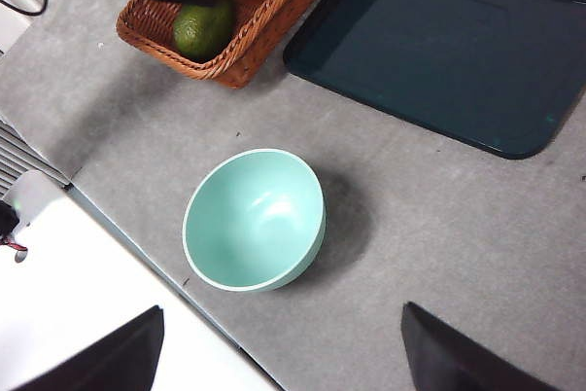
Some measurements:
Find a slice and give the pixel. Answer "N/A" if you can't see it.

N/A

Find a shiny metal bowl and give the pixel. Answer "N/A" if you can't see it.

N/A

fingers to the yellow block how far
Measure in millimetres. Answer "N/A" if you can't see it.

N/A

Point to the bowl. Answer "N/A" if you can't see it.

(254, 219)

